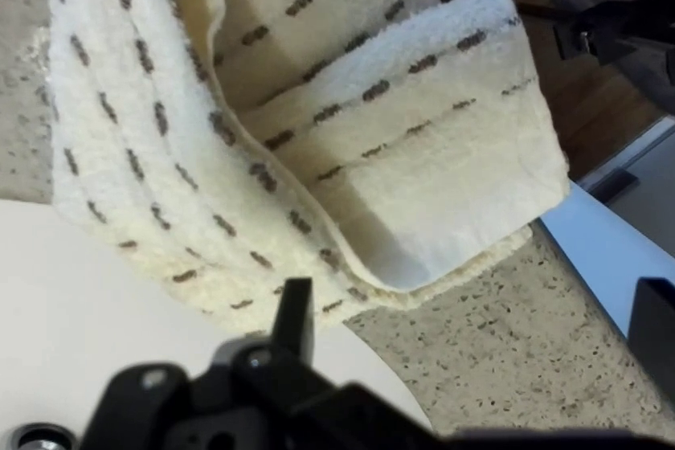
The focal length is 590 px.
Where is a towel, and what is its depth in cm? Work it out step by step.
Pixel: (303, 133)
Edges: (52, 137), (555, 137)
Apparent size = 555 - 52 = 503 px
True size ~ 17.5 cm
Distance = focal length * true size / apparent size = 590 * 17.5 / 503 = 20.5 cm
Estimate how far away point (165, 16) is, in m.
0.16
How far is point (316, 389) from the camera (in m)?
0.10
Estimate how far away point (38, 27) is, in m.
0.21
